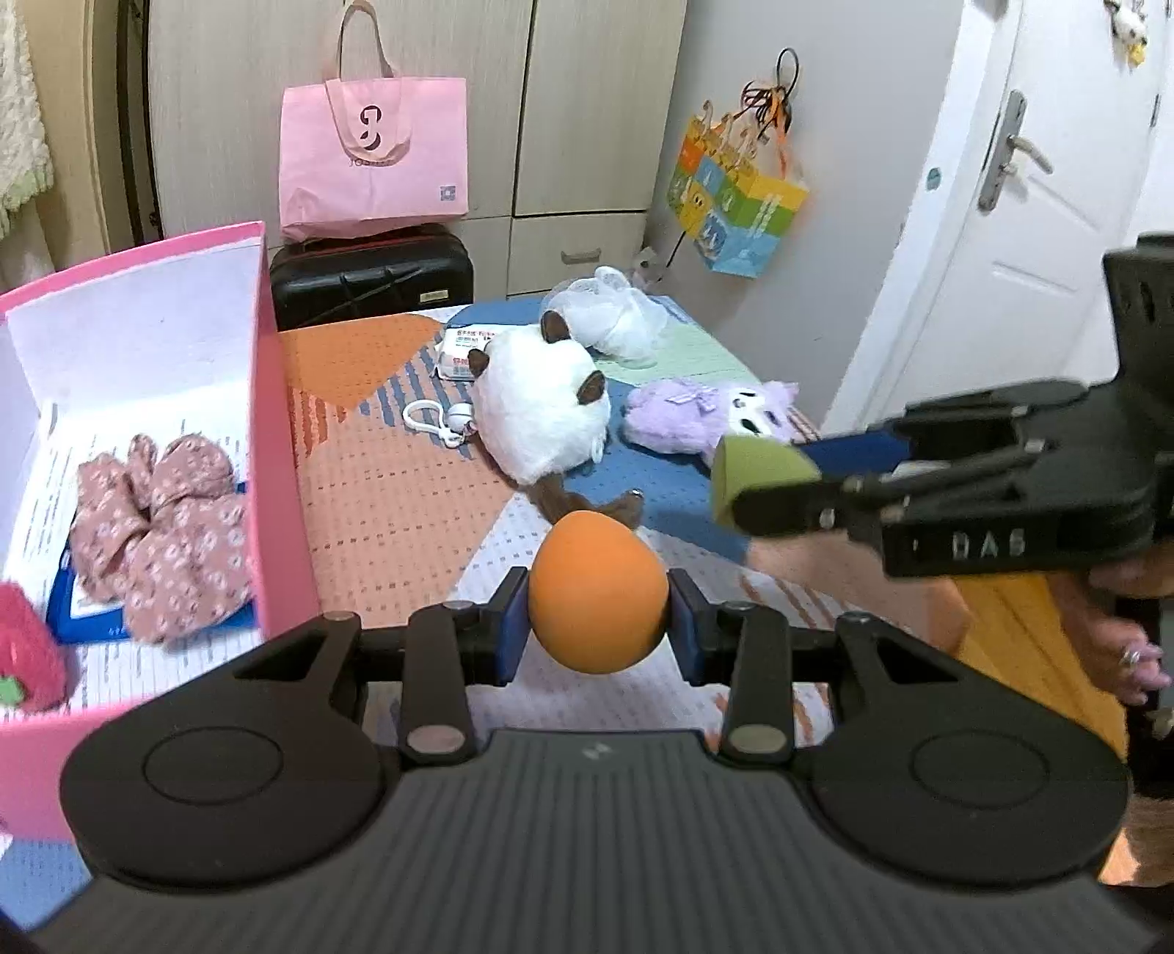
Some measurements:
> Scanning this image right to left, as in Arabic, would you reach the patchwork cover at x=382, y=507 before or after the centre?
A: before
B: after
B
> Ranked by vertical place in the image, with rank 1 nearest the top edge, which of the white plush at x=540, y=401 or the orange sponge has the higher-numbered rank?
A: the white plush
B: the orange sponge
B
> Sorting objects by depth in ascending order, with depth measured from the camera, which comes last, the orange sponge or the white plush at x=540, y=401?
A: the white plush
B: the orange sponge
A
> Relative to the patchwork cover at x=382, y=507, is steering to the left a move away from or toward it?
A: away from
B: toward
B
